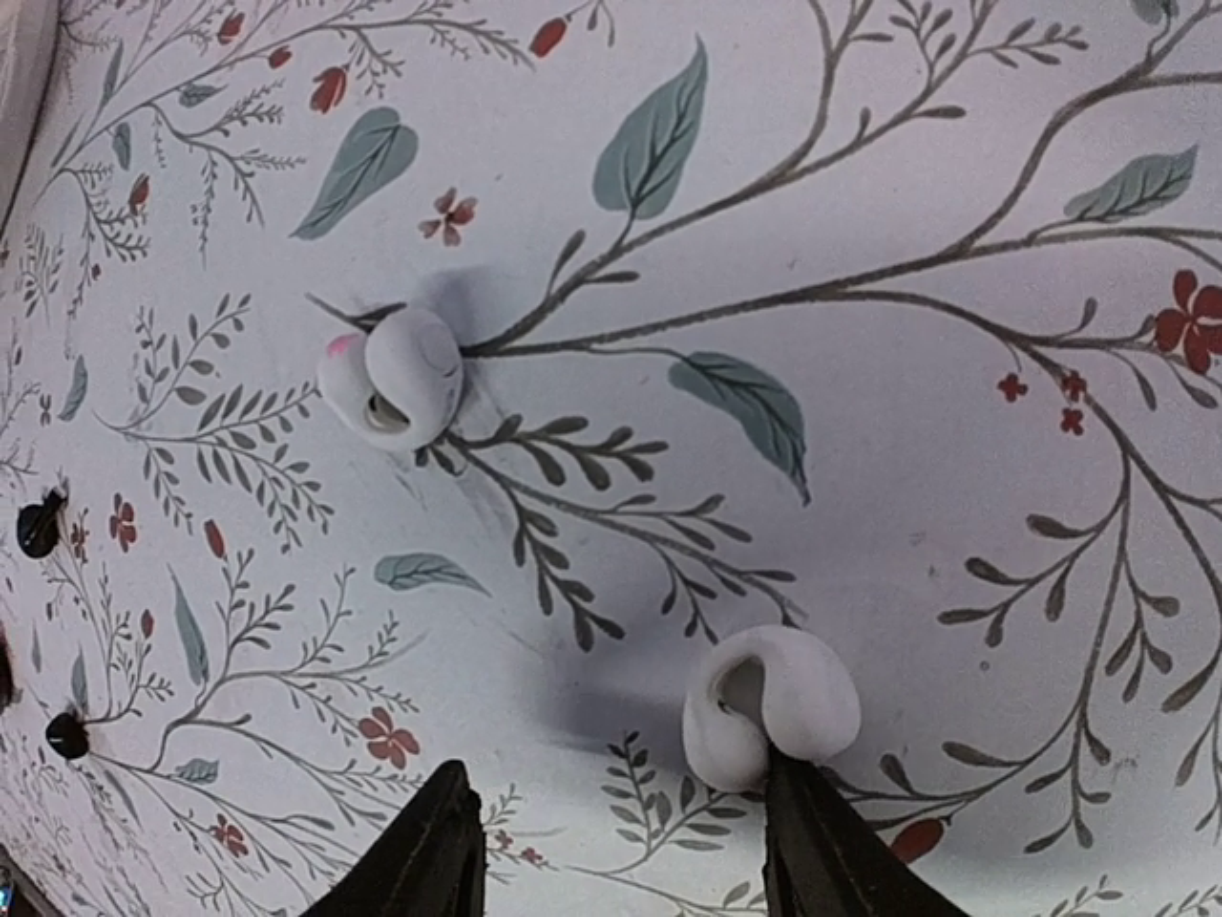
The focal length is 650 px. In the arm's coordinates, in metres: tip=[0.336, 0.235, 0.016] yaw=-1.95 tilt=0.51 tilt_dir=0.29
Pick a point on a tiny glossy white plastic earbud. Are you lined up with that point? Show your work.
Tiny glossy white plastic earbud: pixel (808, 702)
Spot straight below the gripper: (639, 761)
Gap right in the image ≈ 0.028 m
Gap up in the image ≈ 0.017 m
Image right, in the arm's axes = (cos(yaw), sin(yaw)) = (cos(-1.95), sin(-1.95)) = (-0.370, -0.929)
Image up, in the arm's axes = (-sin(yaw), cos(yaw)) = (0.929, -0.370)
Move = gap right × image right + gap up × image up = 0.028 × (-0.370, -0.929) + 0.017 × (0.929, -0.370) = (0.005, -0.032) m
Target = tip + move = (0.336, 0.235) + (0.005, -0.032) = (0.341, 0.203) m
Length of the move = √(0.005² + (-0.032)²) = 0.032 m
Lined up (within 0.02 m)? 0.032 ≥ 0.02, so no
